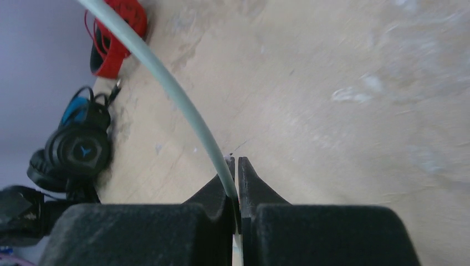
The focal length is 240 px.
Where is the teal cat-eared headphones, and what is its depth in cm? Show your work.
Pixel: (72, 159)
Edges: (49, 190), (120, 87)
Apparent size = √((120 − 49)² + (190 − 87)²) = 125 px
Real size ≈ 22.7 cm
Distance from the camera = focal length × real size ÷ apparent size = 240 × 22.7 ÷ 125 = 43.6 cm
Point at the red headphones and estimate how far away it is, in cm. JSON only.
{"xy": [110, 52], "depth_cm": 42.4}
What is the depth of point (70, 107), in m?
0.519
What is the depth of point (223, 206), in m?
0.076
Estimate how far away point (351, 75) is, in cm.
21.4
